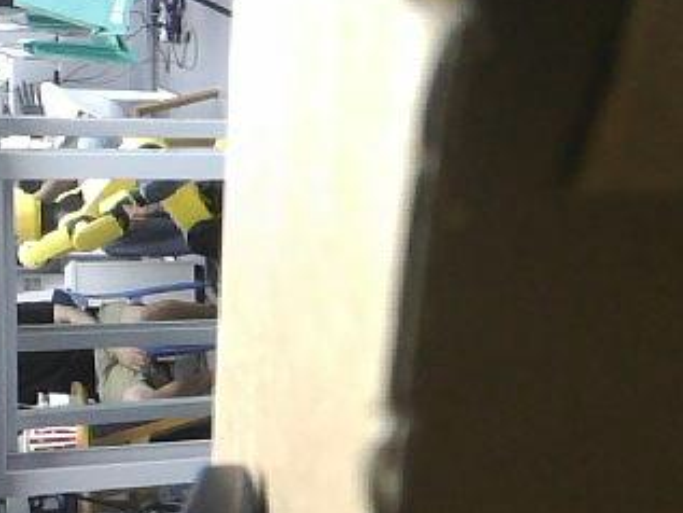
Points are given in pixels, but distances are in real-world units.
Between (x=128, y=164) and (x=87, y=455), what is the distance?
532mm

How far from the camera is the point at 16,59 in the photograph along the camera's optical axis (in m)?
3.47

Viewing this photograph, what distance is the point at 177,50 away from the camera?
15.248ft

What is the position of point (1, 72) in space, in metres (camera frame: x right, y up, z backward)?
(-1.133, 0.615, -3.490)

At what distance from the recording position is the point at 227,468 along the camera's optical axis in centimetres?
11.3

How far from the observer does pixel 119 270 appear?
357.2 cm

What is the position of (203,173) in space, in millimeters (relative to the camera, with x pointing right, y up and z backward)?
(-224, 135, -1718)

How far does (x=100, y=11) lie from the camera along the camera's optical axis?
292.6 cm

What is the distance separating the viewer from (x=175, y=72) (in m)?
4.68

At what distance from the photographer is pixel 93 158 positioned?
166.2cm

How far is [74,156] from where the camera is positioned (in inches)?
65.19

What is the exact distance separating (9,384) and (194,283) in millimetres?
1826

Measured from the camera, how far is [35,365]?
345.1cm

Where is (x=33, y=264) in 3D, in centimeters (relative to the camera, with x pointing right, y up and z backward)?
(-96.5, -2.4, -328.4)
